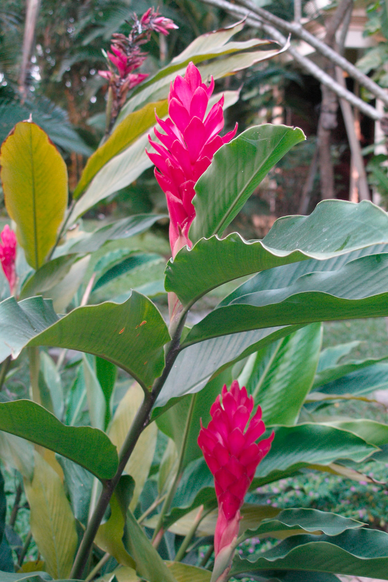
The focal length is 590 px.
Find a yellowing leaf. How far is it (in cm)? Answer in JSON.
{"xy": [51, 520], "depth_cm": 63.7}
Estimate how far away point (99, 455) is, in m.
0.530
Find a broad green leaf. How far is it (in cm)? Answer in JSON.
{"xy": [123, 169], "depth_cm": 75.1}
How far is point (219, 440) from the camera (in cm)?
53.1
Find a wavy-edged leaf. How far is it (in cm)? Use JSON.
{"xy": [238, 175], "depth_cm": 45.7}
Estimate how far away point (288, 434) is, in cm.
67.8
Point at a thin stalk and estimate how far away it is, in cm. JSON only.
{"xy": [177, 475], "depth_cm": 67.9}
